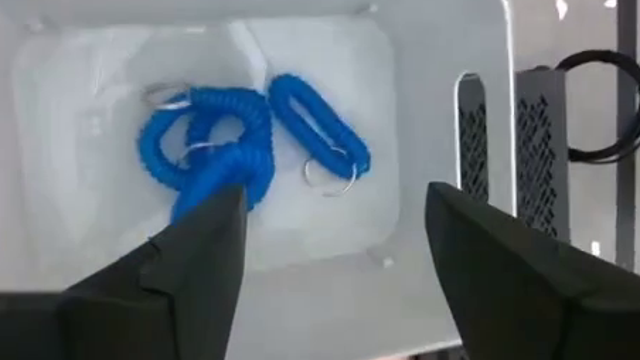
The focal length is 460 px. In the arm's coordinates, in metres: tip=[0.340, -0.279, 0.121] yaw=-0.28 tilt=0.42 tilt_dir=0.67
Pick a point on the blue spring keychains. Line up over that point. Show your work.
Blue spring keychains: pixel (238, 149)
Where the gripper would land: (262, 163)
Offset right in the image ≈ -0.010 m
Offset up in the image ≈ 0.006 m
Image right, in the arm's axes = (cos(yaw), sin(yaw)) = (cos(-0.28), sin(-0.28)) = (0.961, -0.276)
Image up, in the arm's axes = (-sin(yaw), cos(yaw)) = (0.276, 0.961)
Move = offset right × image right + offset up × image up = -0.010 × (0.961, -0.276) + 0.006 × (0.276, 0.961) = (-0.008, 0.009) m
New position = tip + move = (0.340, -0.279) + (-0.008, 0.009) = (0.332, -0.270) m
Distance to move = √((-0.008)² + 0.009²) = 0.012 m
Lined up before the move (within 0.02 m)? 0.012 < 0.02, so yes
